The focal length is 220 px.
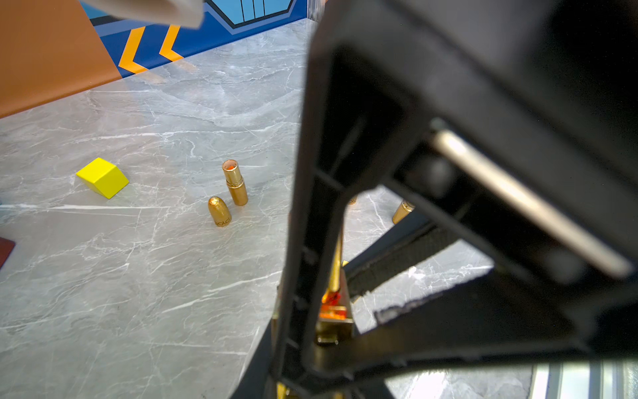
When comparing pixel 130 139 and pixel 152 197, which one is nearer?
pixel 152 197

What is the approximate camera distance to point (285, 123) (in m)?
0.381

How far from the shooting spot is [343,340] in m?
0.067

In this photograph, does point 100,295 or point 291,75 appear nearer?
point 100,295

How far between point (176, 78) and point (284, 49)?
0.256 m

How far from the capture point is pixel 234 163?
242 millimetres

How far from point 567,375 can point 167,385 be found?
343 millimetres

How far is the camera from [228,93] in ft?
1.385

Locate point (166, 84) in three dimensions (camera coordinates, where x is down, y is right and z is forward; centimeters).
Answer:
(-19.7, -27.8, 42.7)

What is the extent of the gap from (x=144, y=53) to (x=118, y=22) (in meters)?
0.059

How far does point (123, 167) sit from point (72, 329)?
188mm

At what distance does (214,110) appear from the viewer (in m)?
0.390

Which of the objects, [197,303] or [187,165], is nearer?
[197,303]

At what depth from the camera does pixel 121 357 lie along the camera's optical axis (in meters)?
0.186

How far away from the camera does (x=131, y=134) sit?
342 millimetres

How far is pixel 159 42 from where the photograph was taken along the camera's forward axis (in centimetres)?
48.1

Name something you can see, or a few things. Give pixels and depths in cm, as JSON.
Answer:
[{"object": "opened tube", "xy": [234, 183], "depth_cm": 25.1}, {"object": "lipstick", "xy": [333, 312], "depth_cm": 6.8}]

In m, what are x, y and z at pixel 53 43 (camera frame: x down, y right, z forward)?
(-0.237, -0.432, 0.372)
